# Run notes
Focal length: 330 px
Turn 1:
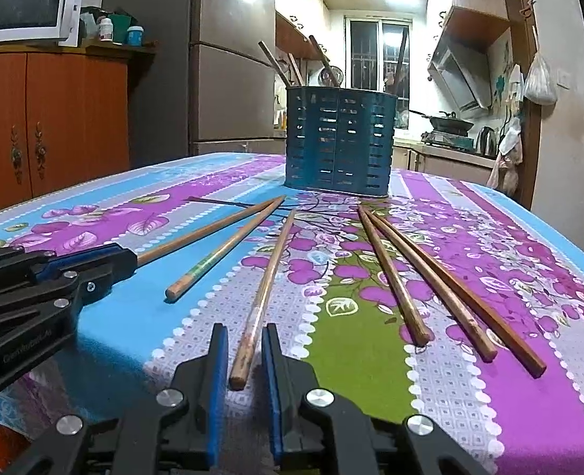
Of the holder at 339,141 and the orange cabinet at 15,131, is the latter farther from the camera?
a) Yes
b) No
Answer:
a) Yes
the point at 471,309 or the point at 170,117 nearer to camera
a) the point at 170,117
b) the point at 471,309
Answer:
b) the point at 471,309
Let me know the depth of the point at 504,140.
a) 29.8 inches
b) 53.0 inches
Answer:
b) 53.0 inches
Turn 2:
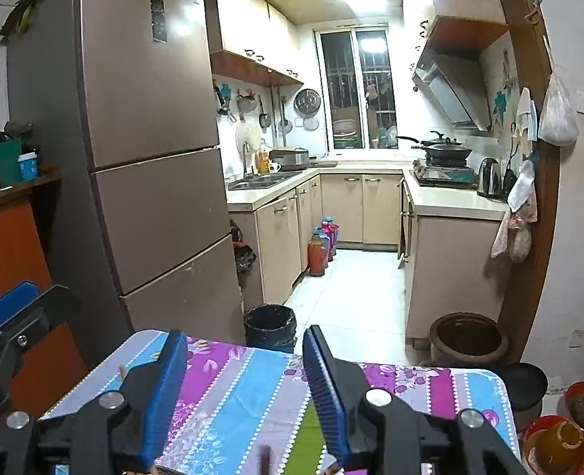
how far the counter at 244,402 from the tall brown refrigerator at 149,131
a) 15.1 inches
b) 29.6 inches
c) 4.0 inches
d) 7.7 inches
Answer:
b) 29.6 inches
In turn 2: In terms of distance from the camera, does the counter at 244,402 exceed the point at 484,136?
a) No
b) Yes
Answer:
a) No
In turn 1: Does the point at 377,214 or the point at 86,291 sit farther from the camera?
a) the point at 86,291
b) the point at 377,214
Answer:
b) the point at 377,214
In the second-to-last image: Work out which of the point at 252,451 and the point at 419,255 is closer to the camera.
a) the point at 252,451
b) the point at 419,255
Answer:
a) the point at 252,451
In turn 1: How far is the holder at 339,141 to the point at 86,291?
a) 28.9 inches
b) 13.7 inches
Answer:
b) 13.7 inches
